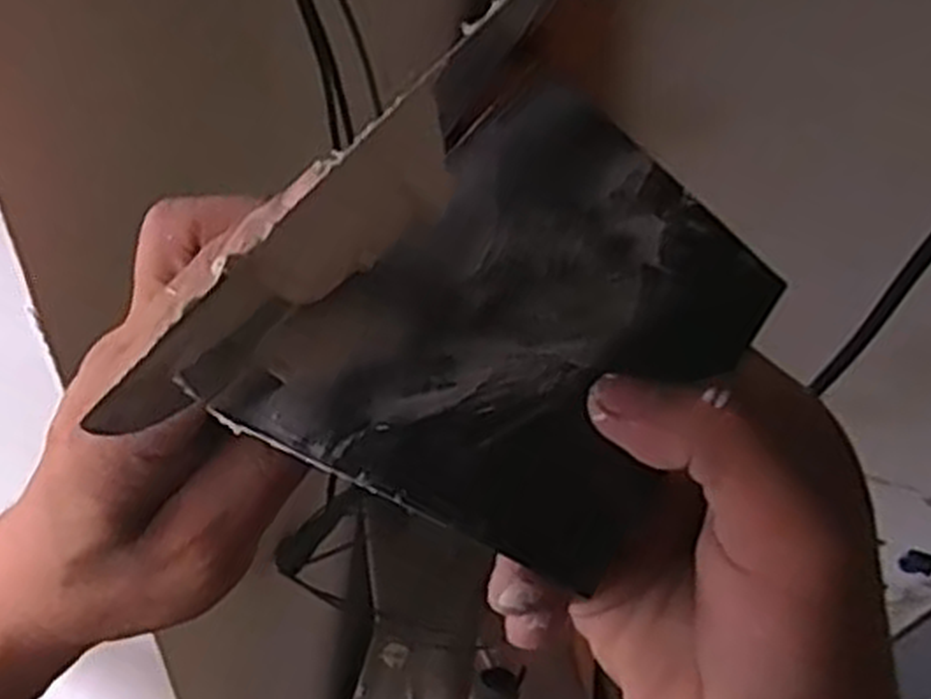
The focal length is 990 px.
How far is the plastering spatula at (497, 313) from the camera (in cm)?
25.6
